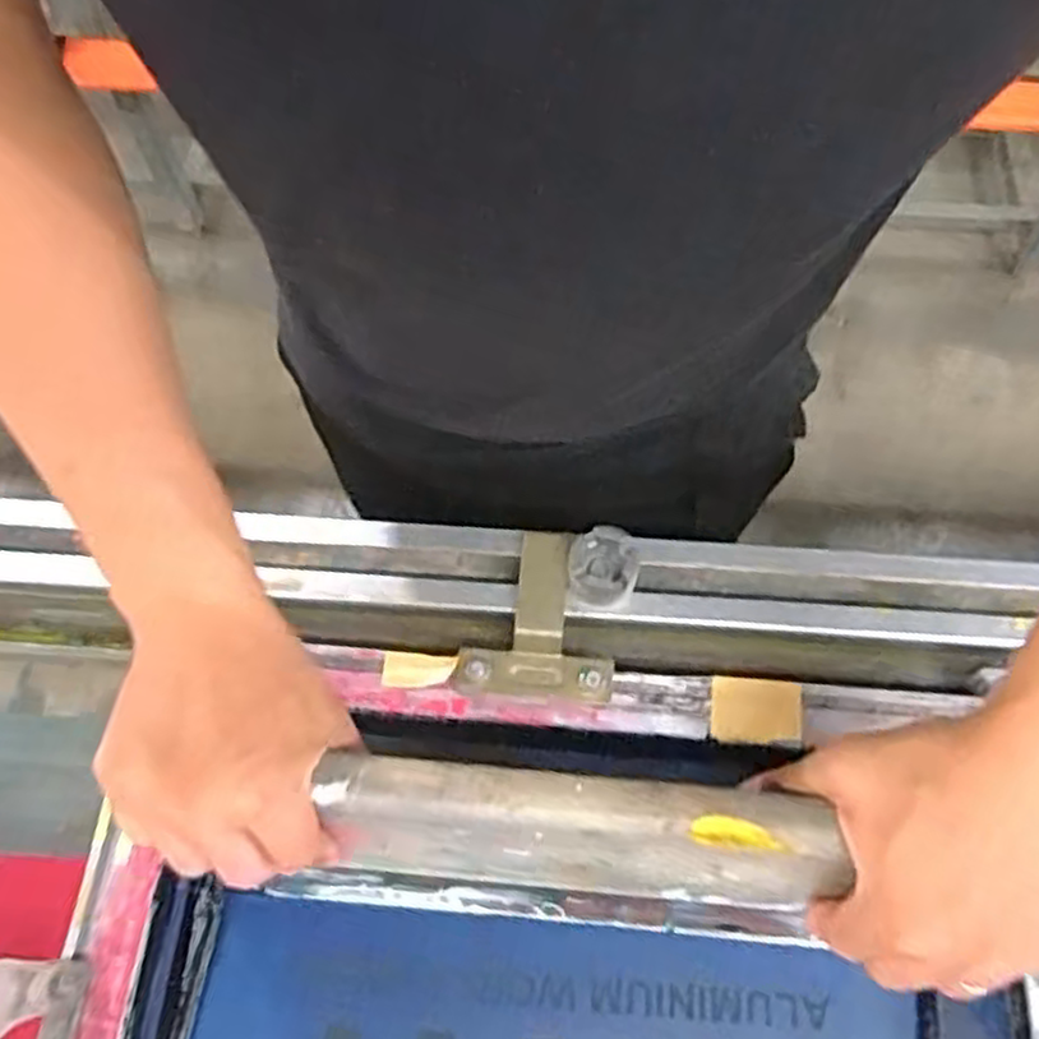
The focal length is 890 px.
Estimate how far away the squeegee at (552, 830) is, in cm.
41.5
